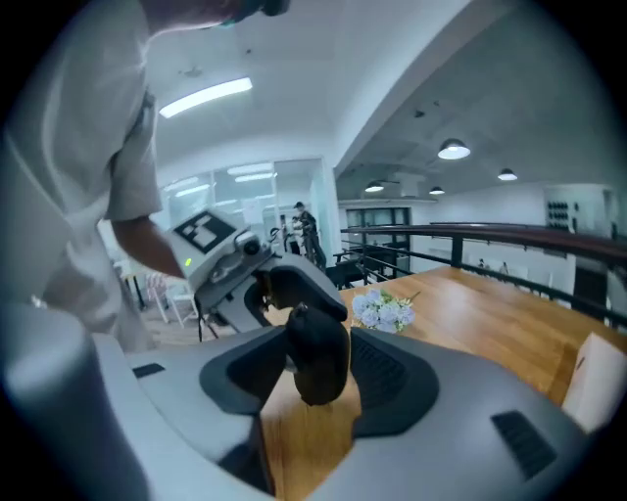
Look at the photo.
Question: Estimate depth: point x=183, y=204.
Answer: Approx. 2205mm.

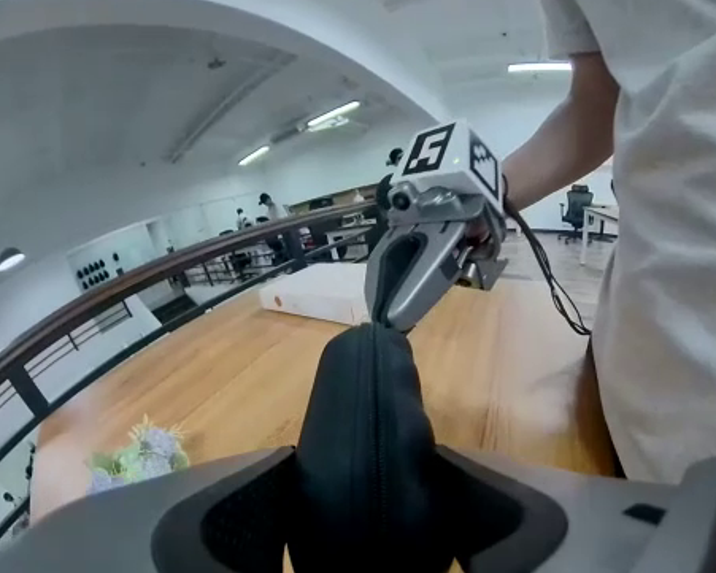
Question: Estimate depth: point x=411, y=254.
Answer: Approx. 227mm.

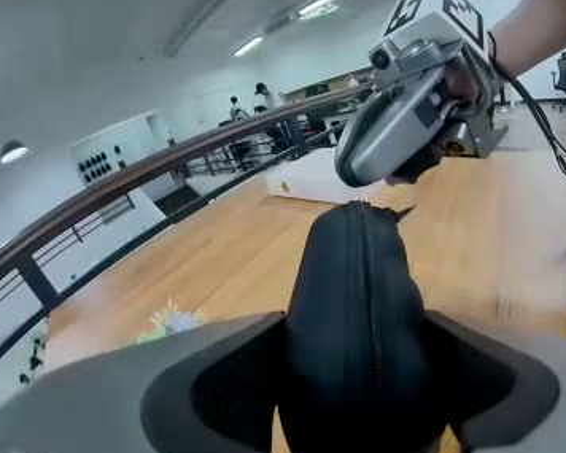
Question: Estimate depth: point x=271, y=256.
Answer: Approx. 443mm.

